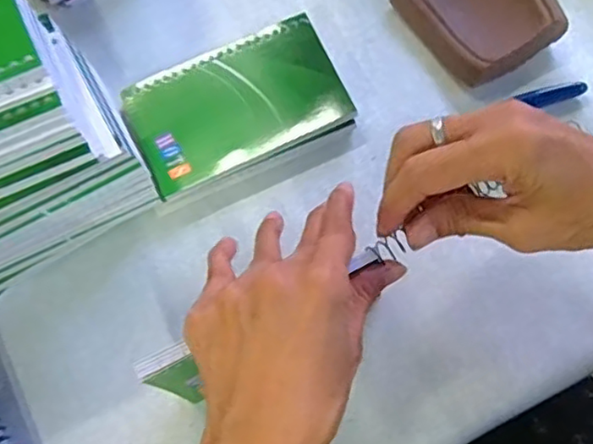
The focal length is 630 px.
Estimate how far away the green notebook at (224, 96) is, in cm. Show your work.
Endpoints: (137, 152), (334, 66)
Real size ~ 13.7 cm
Apparent size = sqrt((334 - 137)**2 + (152 - 66)**2) = 215 px
Distance from the camera = focal length * real size / apparent size = 630 * 13.7 / 215 = 40.1 cm
